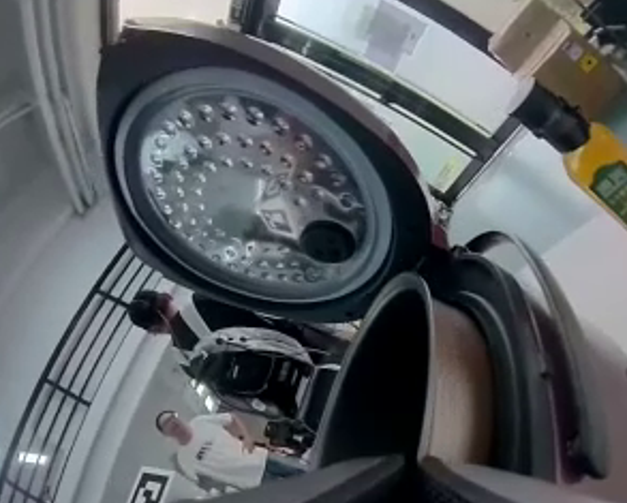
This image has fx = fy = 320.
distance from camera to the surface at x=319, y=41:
2.7 m
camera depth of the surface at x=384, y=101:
2.9 m
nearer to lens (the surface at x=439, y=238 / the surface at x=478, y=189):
the surface at x=439, y=238
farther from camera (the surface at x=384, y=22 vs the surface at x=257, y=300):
the surface at x=384, y=22
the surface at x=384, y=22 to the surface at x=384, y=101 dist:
0.7 m
